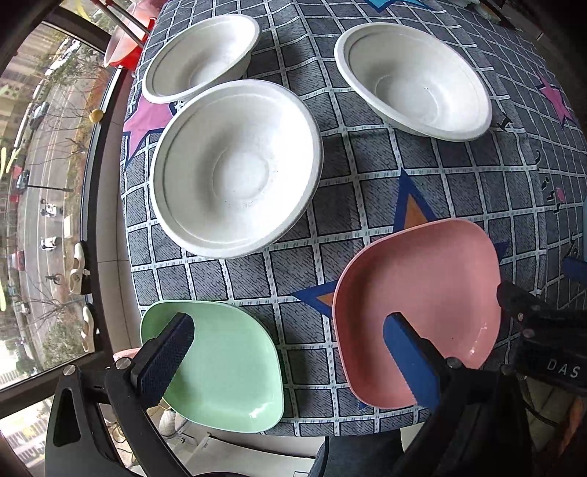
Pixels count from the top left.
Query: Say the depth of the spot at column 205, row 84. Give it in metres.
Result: Roughly 0.139 m.
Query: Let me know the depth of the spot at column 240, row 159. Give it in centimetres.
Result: Roughly 17.8 cm.
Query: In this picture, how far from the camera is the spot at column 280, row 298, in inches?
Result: Roughly 7.0 in.
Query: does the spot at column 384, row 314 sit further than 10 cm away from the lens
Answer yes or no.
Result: Yes.
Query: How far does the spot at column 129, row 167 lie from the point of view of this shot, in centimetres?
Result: Roughly 20.0 cm.
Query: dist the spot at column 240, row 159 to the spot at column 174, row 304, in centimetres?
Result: Roughly 14.1 cm.
